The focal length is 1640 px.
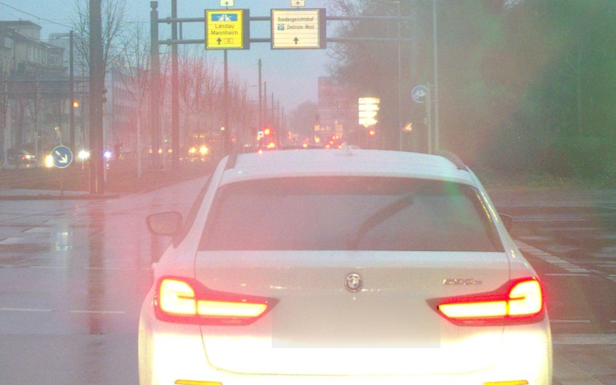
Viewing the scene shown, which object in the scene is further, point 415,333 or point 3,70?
point 3,70

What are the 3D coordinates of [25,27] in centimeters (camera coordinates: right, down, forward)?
(-770, -447, 4466)

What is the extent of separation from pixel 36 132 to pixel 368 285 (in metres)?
39.1

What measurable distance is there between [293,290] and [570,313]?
109cm

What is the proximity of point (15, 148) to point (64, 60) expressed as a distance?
526 centimetres

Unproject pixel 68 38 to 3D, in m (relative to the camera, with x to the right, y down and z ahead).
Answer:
(-6.53, -4.17, 44.64)

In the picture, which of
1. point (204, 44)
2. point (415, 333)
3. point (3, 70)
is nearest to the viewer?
point (415, 333)

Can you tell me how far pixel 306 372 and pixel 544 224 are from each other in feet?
3.63

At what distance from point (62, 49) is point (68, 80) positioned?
836 mm

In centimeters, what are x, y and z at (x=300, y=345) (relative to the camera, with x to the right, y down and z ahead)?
(-3, 59, 635)

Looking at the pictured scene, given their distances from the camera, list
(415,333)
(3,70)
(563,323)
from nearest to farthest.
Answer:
(415,333), (563,323), (3,70)

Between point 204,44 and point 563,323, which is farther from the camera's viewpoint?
point 204,44

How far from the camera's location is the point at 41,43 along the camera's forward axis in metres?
44.6

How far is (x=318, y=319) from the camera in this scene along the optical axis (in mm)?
6448

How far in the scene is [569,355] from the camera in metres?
6.45

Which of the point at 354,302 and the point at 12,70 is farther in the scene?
the point at 12,70

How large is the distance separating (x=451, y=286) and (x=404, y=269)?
196 millimetres

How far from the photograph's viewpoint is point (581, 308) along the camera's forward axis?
642 cm

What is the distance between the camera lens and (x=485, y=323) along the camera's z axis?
6510 mm

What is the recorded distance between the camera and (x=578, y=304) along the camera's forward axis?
6485mm

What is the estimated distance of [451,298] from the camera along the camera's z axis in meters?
6.46

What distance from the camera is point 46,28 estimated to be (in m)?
48.9

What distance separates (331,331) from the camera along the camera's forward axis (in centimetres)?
643
